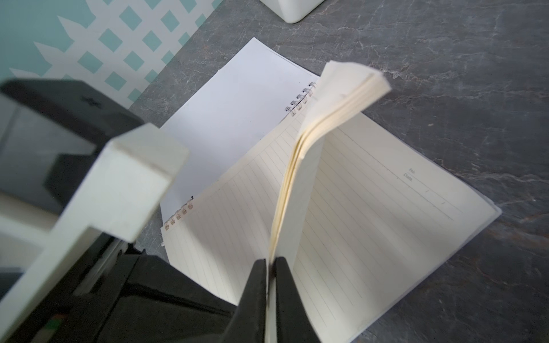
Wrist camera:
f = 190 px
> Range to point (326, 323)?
around 6 inches
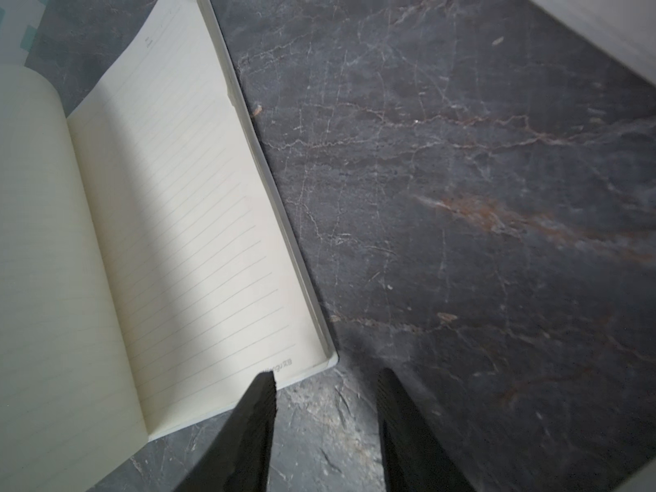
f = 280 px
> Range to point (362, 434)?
around 5 inches
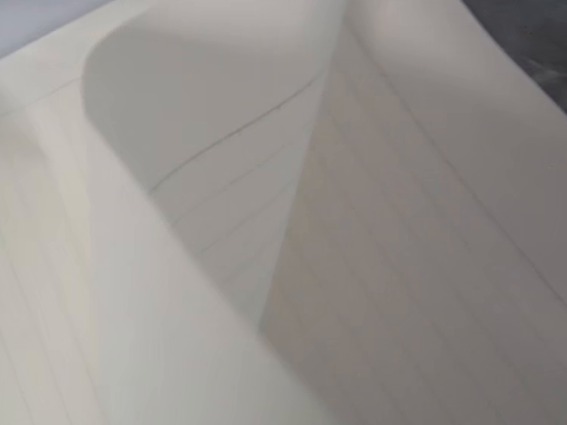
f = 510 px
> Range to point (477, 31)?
around 6 inches
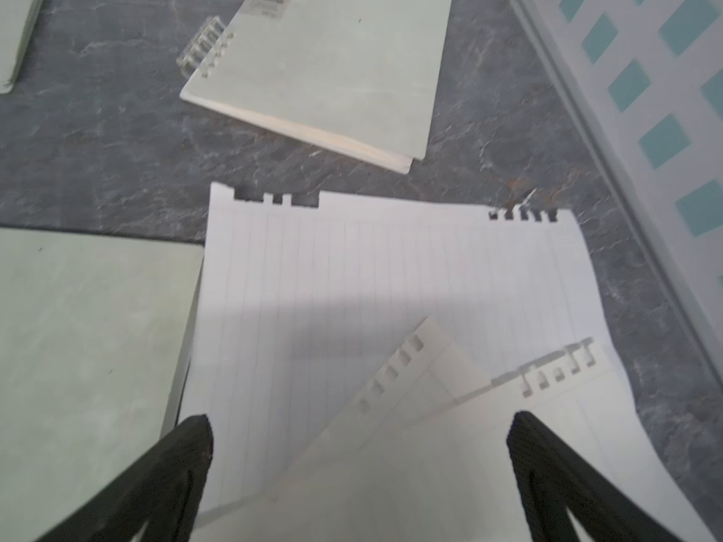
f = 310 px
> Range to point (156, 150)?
around 7 inches
